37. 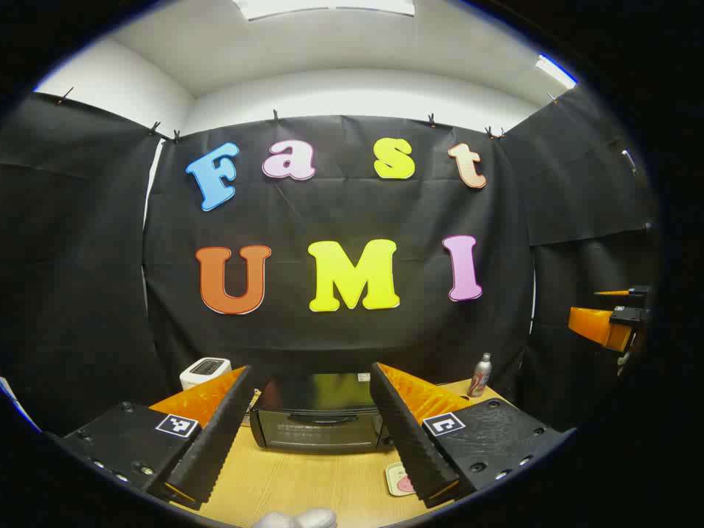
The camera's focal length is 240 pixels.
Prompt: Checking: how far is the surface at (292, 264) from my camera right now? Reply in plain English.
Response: 0.800 meters.

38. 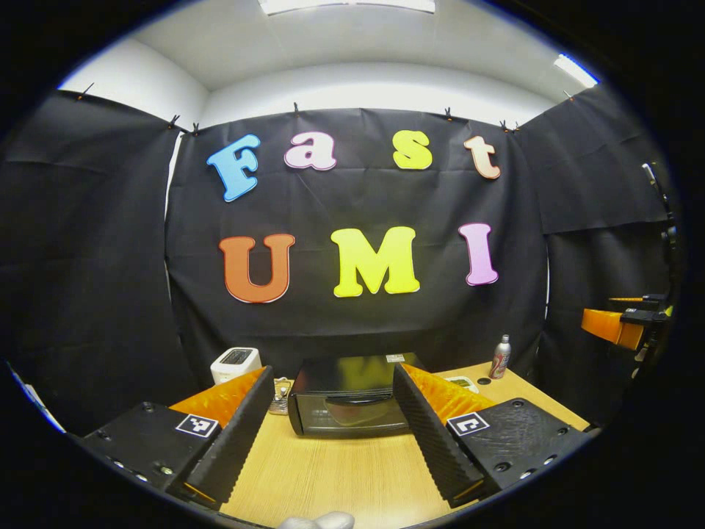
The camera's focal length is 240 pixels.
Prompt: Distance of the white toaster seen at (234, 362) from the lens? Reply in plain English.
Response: Roughly 0.561 meters from the viewpoint.

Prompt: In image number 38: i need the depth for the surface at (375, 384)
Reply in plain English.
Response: Roughly 0.431 meters.

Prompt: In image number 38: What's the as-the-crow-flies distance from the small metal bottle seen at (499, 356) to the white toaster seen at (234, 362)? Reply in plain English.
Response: Straight line: 0.806 meters.

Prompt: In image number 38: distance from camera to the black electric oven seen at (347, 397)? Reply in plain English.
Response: Estimated at 0.387 meters.

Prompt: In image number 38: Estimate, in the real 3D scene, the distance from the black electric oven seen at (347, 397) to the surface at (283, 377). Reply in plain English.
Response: ~0.510 meters

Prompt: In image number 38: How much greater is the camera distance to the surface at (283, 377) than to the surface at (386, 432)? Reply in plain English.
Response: 0.372 meters farther.

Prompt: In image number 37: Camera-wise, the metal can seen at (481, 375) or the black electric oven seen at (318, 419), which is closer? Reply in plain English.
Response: Looks like the black electric oven.

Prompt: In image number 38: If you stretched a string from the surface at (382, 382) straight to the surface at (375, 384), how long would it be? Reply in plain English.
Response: About 0.018 meters.

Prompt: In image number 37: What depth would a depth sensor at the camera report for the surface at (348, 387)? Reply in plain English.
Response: Roughly 0.449 meters.

